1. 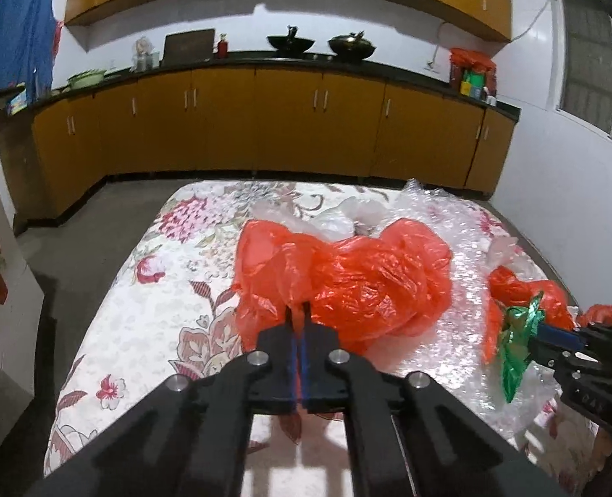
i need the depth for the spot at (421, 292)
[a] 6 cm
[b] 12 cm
[b] 12 cm

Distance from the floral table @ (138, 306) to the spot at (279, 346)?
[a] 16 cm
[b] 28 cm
[a] 16 cm

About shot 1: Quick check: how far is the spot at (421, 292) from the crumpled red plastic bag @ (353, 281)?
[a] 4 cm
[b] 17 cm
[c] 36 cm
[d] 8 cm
[a] 4 cm

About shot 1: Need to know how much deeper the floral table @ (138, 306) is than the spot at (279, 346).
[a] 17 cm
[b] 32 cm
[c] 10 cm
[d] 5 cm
[c] 10 cm

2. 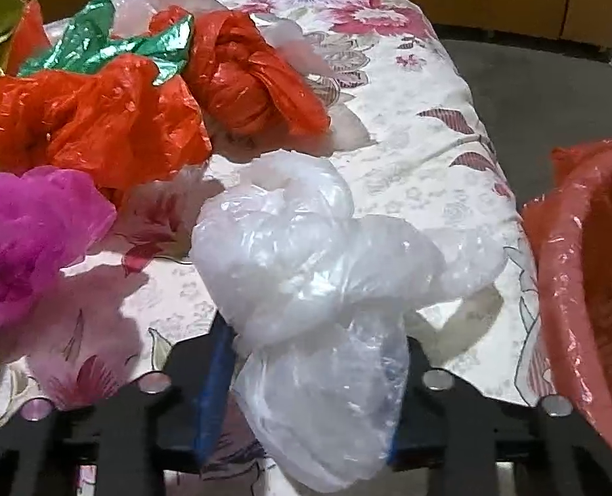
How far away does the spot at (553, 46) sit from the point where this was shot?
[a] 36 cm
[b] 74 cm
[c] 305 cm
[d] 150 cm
[d] 150 cm

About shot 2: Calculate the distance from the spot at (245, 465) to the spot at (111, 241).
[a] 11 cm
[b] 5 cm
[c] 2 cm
[a] 11 cm

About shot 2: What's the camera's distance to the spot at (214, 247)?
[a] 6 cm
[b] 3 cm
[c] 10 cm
[c] 10 cm

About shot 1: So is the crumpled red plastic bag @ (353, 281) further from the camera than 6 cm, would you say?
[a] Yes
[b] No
[a] Yes

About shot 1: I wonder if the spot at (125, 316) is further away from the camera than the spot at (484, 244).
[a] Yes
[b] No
[b] No

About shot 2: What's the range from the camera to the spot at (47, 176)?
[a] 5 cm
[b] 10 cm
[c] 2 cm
[b] 10 cm

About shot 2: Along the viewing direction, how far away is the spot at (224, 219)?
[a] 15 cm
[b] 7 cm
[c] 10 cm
[c] 10 cm

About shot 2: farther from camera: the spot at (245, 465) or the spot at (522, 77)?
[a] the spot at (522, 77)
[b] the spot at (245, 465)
[a] the spot at (522, 77)

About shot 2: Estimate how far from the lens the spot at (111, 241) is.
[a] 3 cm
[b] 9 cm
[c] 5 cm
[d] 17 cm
[d] 17 cm

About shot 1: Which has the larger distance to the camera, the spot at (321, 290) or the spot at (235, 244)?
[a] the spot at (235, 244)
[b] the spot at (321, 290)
[a] the spot at (235, 244)

